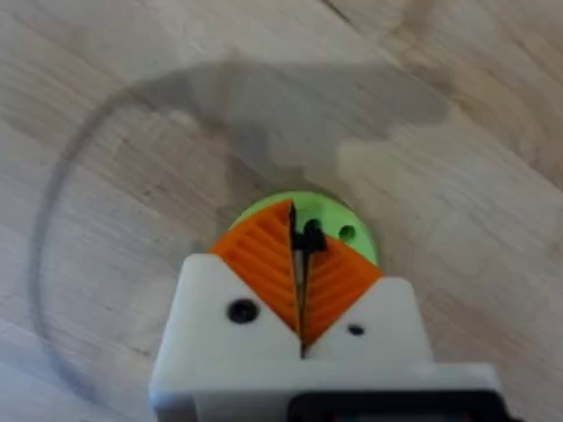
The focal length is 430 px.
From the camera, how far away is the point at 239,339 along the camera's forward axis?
0.128m

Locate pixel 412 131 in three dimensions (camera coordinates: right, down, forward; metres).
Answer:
(0.073, -0.044, 0.237)

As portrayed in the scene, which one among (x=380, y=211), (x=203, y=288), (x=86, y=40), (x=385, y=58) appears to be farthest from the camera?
(x=380, y=211)

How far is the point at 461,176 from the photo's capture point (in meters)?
0.247

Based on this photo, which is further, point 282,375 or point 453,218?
point 453,218

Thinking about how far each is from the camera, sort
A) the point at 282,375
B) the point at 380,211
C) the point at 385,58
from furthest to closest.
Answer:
the point at 380,211 > the point at 385,58 > the point at 282,375

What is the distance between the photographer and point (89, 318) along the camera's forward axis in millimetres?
236

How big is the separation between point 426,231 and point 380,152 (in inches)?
2.21

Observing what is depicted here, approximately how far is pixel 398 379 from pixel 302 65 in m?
0.163

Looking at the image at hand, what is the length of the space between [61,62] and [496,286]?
275mm

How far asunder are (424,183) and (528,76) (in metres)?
0.084

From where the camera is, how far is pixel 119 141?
8.54 inches

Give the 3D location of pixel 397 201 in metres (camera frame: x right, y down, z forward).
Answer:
(0.066, -0.006, 0.245)

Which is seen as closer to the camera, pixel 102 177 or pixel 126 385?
pixel 102 177

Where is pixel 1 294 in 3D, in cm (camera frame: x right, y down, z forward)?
(-14.4, 4.3, 22.6)

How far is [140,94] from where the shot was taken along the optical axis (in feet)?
0.699

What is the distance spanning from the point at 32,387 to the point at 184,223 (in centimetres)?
12.4

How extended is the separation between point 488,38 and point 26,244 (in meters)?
0.267

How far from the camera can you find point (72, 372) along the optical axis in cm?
24.2

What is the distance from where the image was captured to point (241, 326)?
133 mm

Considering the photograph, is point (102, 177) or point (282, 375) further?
point (102, 177)

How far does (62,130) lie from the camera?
0.696 feet

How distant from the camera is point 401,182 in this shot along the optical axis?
24.3 cm
